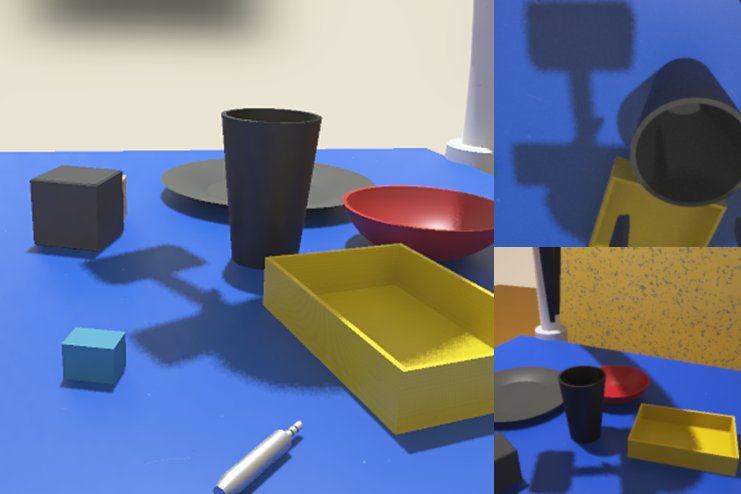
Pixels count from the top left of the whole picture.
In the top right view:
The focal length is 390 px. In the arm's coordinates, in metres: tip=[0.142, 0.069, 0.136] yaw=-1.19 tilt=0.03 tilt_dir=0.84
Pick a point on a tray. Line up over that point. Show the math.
Tray: at (652, 240)
Spot straight below the gripper: (674, 103)
Offset right in the picture ≈ -0.009 m
Offset up in the picture ≈ -0.179 m
Picture right, in the arm's axes = (cos(yaw), sin(yaw)) = (cos(-1.19), sin(-1.19)) = (0.372, -0.928)
Picture up, in the arm's axes = (-sin(yaw), cos(yaw)) = (0.928, 0.372)
Move = offset right * picture right + offset up * picture up = -0.009 * (0.372, -0.928) + (-0.179) * (0.928, 0.372) = (-0.169, -0.058) m
Goal = tip + move = (0.142, 0.069) + (-0.169, -0.058) = (-0.027, 0.011) m
Distance to move = sqrt((-0.169)^2 + (-0.058)^2) = 0.179 m
Lined up before the move (within 0.02 m)? 0.179 >= 0.02, so no
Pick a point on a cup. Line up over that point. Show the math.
Cup: at (691, 138)
Spot straight below the gripper: (674, 103)
Offset right in the picture ≈ 0.016 m
Offset up in the picture ≈ -0.052 m
Picture right, in the arm's axes = (cos(yaw), sin(yaw)) = (cos(-1.19), sin(-1.19)) = (0.372, -0.928)
Picture up, in the arm's axes = (-sin(yaw), cos(yaw)) = (0.928, 0.372)
Move = offset right * picture right + offset up * picture up = 0.016 * (0.372, -0.928) + (-0.052) * (0.928, 0.372) = (-0.042, -0.034) m
Goal = tip + move = (0.142, 0.069) + (-0.042, -0.034) = (0.100, 0.035) m
Distance to move = sqrt((-0.042)^2 + (-0.034)^2) = 0.054 m
Lined up before the move (within 0.02 m)? 0.054 >= 0.02, so no
